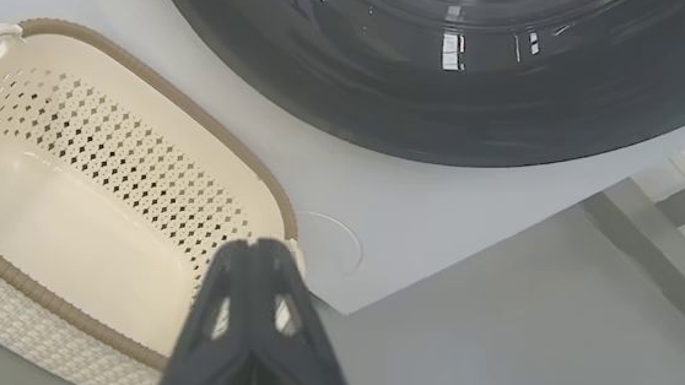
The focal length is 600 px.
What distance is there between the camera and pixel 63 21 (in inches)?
16.92

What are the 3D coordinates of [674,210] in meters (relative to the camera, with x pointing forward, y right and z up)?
(1.660, 0.853, -0.044)

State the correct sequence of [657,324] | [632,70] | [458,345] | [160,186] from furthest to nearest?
[657,324], [458,345], [160,186], [632,70]

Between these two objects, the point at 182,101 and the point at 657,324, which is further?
the point at 657,324

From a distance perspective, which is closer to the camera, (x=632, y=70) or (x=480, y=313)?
(x=632, y=70)

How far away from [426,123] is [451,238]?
0.544 ft

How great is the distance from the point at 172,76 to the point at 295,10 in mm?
139

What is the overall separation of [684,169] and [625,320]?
1.347ft

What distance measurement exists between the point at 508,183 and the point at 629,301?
100.5 centimetres

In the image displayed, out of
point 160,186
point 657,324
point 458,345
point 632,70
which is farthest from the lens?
point 657,324

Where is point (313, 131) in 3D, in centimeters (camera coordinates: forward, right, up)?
(50.2, -2.3, 5.0)

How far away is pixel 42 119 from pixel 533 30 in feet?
1.299

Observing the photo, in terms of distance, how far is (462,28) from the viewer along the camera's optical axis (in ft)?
1.396

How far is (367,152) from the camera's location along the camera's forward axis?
510 millimetres

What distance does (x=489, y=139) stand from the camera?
43.7 cm

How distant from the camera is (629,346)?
1252mm

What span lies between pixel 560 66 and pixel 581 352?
80.7 centimetres

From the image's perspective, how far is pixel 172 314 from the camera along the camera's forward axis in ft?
1.756

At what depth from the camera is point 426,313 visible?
82.4 centimetres

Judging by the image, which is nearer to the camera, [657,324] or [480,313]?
[480,313]

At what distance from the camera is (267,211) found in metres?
0.521

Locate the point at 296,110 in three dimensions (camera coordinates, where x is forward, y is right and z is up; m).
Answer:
(0.450, -0.034, 0.060)

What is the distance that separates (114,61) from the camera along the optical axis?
1.520 feet
